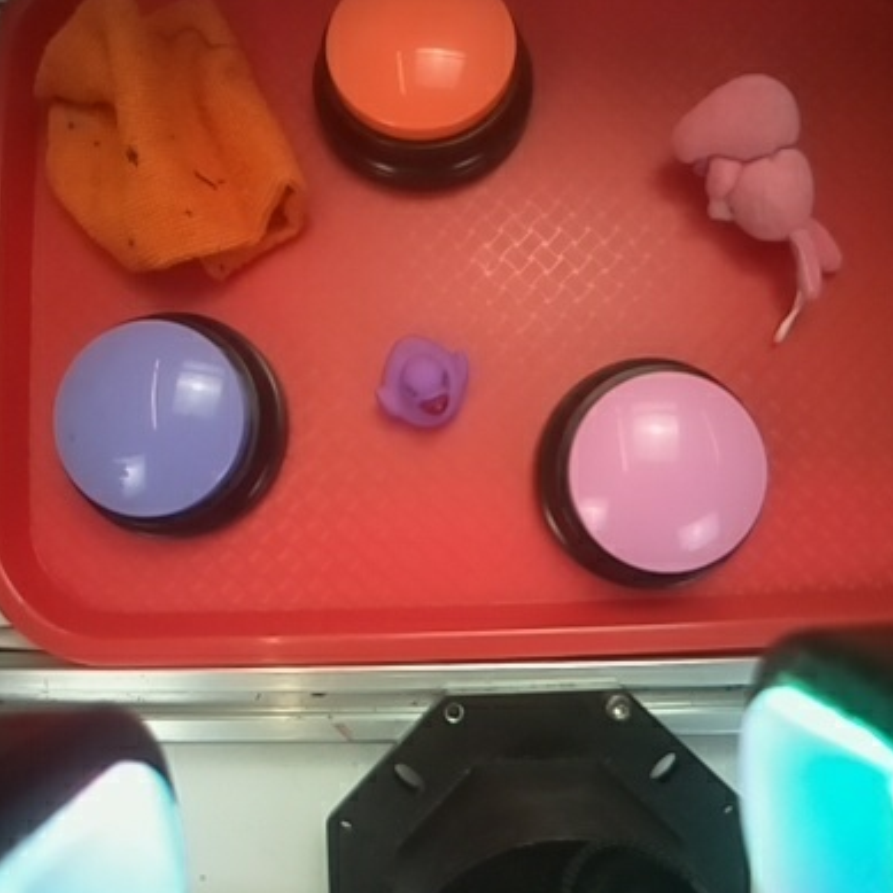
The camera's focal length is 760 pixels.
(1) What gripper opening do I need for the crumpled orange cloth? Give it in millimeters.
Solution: 92mm
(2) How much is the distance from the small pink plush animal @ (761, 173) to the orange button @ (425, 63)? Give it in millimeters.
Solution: 131mm
